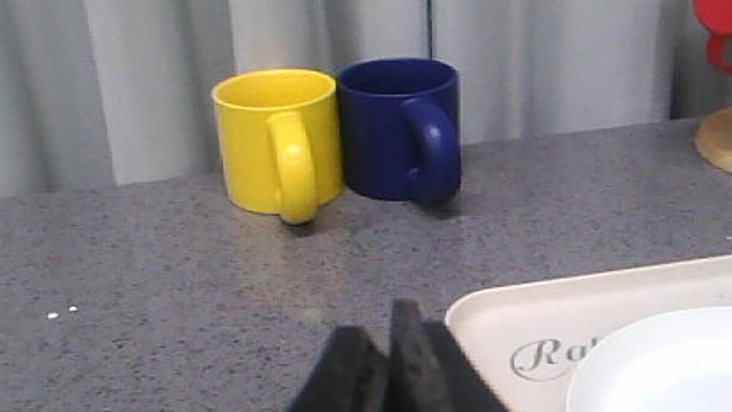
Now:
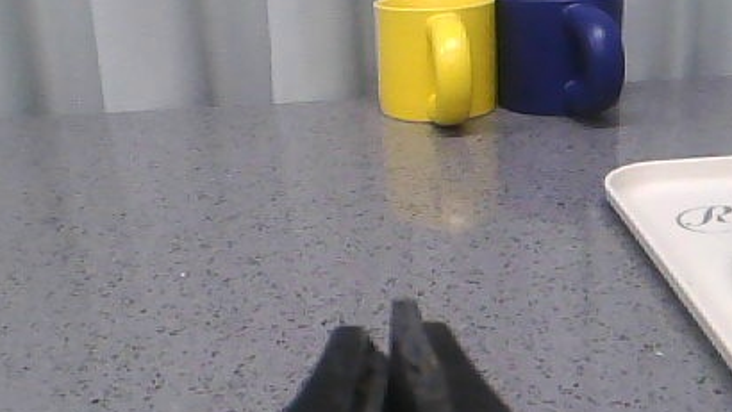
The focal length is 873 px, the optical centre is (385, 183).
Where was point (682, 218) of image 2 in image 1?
[516, 360]
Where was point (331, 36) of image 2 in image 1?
[171, 115]
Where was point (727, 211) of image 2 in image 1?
[556, 347]
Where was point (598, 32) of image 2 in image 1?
[435, 132]
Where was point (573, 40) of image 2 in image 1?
[413, 134]
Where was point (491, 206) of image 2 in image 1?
hidden
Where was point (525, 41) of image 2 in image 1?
[367, 131]
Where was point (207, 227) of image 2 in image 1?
[51, 398]
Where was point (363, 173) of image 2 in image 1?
[211, 301]
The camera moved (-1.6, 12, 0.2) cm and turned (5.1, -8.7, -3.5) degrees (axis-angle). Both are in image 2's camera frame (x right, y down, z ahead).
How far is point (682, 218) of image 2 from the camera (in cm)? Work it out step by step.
Match in image 1: (516, 360)
Lens distortion: small
Without the rotation = (516, 360) rotated by (-5.1, 8.7, 3.5) degrees = (646, 463)
Shift in y = 463 - 218 = 245 px
Pixels from centre = 463 - 183 = 280 px
Depth = (focal length * move down - pixels from centre * move ahead) / shift = (873 * 12 - 280 * 0.2) / 245 = (10476 - 56) / 245 = 10420 / 245 = 42.5 cm
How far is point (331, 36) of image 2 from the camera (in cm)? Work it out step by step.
Match in image 1: (171, 115)
Lens distortion: small
Without the rotation = (171, 115) rotated by (-5.1, 8.7, 3.5) degrees = (310, 185)
Shift in y = 185 - 36 = 149 px
Pixels from centre = 185 - 183 = 2 px
Depth = (focal length * move down - pixels from centre * move ahead) / shift = (873 * 12 - 2 * 0.2) / 149 = (10476 - 0.4) / 149 = 10475.6 / 149 = 70.3 cm
